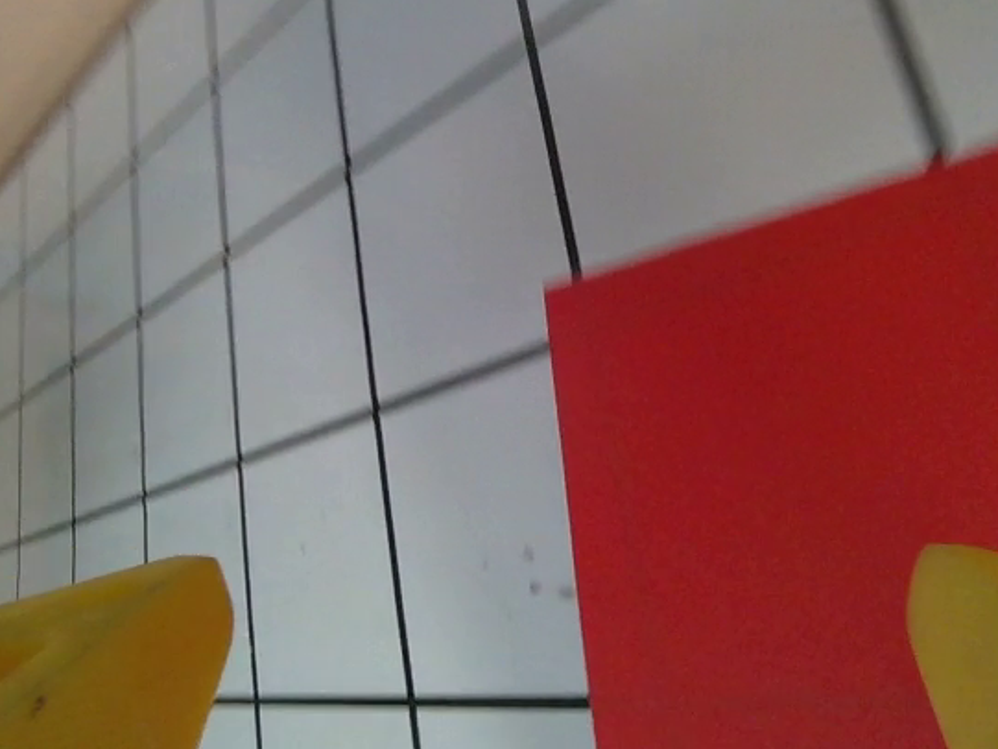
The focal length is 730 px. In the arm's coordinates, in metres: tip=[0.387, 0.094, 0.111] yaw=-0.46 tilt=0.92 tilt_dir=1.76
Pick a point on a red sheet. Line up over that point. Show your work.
Red sheet: pixel (845, 480)
Going straight down, the gripper lands at: (824, 538)
Offset right in the image ≈ 0.007 m
Offset up in the image ≈ 0.013 m
Image right, in the arm's axes = (cos(yaw), sin(yaw)) = (cos(-0.46), sin(-0.46)) = (0.896, -0.444)
Image up, in the arm's axes = (-sin(yaw), cos(yaw)) = (0.444, 0.896)
Move = offset right × image right + offset up × image up = 0.007 × (0.896, -0.444) + 0.013 × (0.444, 0.896) = (0.012, 0.009) m
Goal = tip + move = (0.387, 0.094) + (0.012, 0.009) = (0.399, 0.103) m
Length of the move = √(0.012² + 0.009²) = 0.015 m
Lined up before the move (within 0.02 m)? 0.015 < 0.02, so yes
